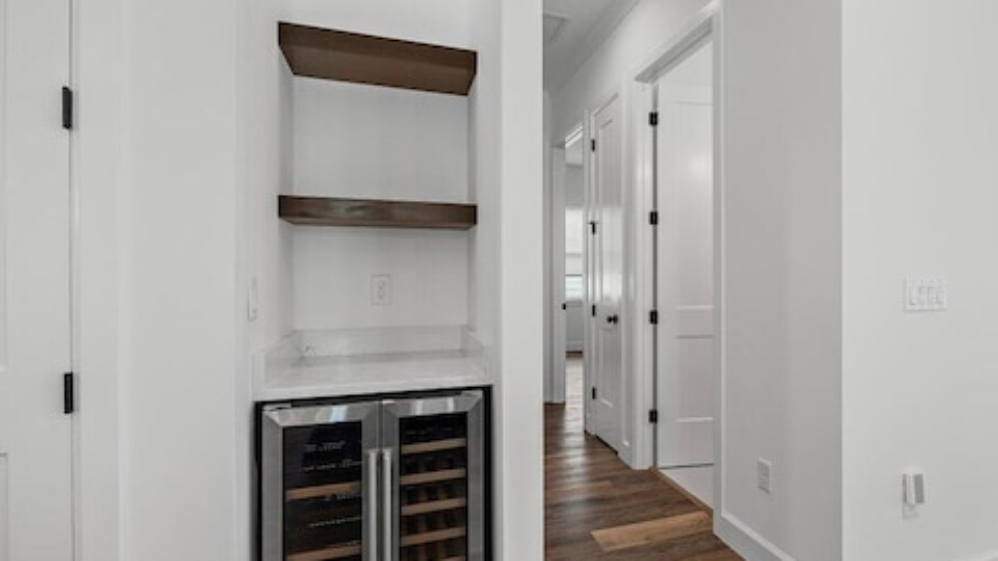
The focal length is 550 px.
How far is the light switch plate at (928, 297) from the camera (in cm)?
204.1
